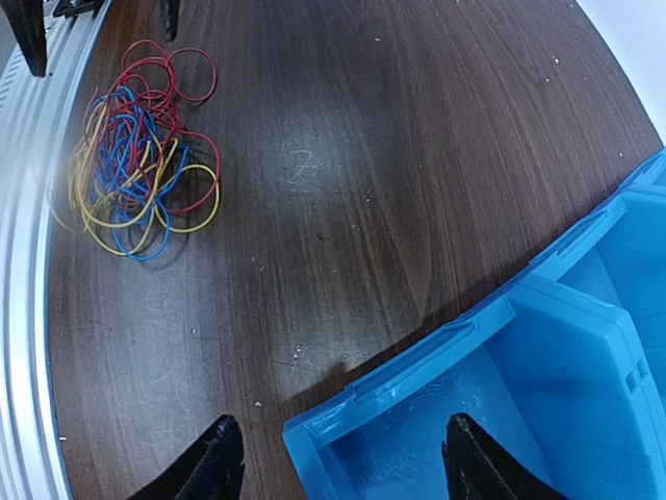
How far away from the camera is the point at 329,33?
291 mm

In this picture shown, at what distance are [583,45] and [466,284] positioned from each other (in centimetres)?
43.0

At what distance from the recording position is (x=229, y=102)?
256 mm

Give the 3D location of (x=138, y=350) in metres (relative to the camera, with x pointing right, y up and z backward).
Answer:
(-0.130, -0.067, -0.199)

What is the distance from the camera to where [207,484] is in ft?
0.221

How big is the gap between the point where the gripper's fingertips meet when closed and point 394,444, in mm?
137

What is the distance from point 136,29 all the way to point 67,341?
0.299 m

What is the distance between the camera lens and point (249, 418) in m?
0.198

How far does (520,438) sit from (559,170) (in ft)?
0.779

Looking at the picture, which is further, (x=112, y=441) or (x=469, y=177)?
(x=469, y=177)

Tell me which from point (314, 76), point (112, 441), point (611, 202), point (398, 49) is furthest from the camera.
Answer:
point (398, 49)

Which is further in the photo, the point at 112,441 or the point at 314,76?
the point at 314,76

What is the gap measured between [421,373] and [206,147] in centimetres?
21.0

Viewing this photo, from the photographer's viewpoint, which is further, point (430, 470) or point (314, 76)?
point (314, 76)

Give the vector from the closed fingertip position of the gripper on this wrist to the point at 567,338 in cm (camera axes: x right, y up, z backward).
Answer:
(11.2, 1.0, -5.4)

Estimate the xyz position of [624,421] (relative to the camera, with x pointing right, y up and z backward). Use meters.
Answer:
(0.144, -0.087, -0.121)

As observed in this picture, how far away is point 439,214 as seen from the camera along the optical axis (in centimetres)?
25.2

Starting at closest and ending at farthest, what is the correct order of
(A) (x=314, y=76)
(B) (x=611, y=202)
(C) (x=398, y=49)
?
(B) (x=611, y=202), (A) (x=314, y=76), (C) (x=398, y=49)

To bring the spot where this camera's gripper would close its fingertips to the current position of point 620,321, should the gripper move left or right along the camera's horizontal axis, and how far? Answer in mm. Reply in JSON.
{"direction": "right", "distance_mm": 130}

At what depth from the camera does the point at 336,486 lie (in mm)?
136

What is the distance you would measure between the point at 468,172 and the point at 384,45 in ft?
0.484

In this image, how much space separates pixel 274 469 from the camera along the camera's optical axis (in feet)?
0.623

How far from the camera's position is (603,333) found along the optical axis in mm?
125

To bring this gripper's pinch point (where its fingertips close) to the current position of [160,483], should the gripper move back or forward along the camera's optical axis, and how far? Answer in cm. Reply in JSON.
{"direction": "back", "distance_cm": 3.6}

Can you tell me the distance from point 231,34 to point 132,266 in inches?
8.85

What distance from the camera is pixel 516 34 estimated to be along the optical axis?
1.105ft

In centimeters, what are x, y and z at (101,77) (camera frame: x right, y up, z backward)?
(-22.1, 15.8, -25.1)
